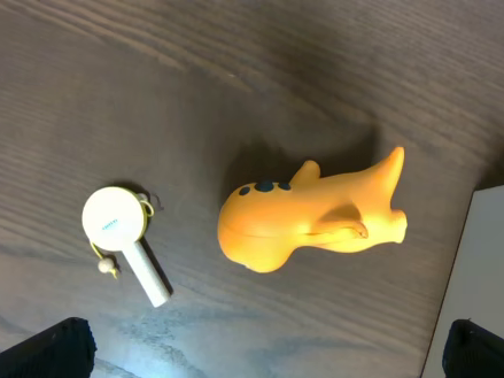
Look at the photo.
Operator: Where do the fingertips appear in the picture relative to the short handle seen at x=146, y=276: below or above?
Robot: below
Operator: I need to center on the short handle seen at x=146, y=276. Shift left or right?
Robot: left
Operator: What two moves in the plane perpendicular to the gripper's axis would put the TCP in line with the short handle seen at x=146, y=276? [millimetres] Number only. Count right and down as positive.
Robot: (-92, 106)
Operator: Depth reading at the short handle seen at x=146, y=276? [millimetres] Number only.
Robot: 294
